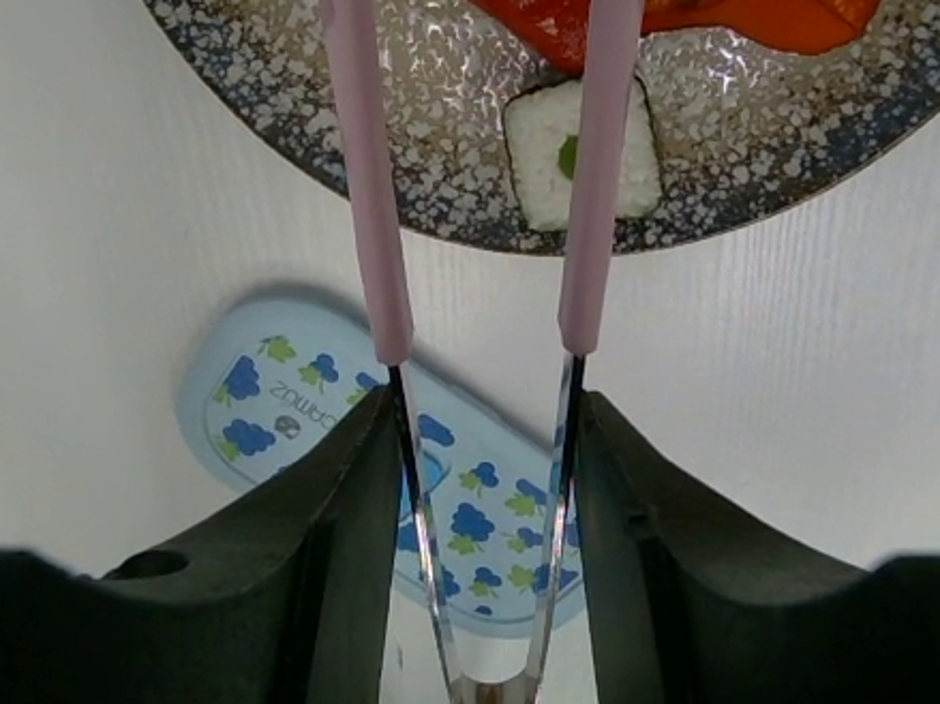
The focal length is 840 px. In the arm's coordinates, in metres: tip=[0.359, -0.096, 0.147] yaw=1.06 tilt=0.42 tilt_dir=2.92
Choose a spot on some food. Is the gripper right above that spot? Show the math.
Food: pixel (540, 120)
Where the gripper would land: (541, 210)
Error right in the image ≈ -0.002 m
Error up in the image ≈ 0.024 m
Image right, in the arm's axes = (cos(yaw), sin(yaw)) = (cos(1.06), sin(1.06)) = (0.489, 0.872)
Image up, in the arm's axes = (-sin(yaw), cos(yaw)) = (-0.872, 0.489)
Move = error right · image right + error up · image up = -0.002 · (0.489, 0.872) + 0.024 · (-0.872, 0.489) = (-0.022, 0.010) m
New position = tip + move = (0.359, -0.096) + (-0.022, 0.010) = (0.337, -0.086) m
Distance to move = √((-0.022)² + 0.010²) = 0.024 m
Lined up (within 0.02 m)? 0.024 ≥ 0.02, so no
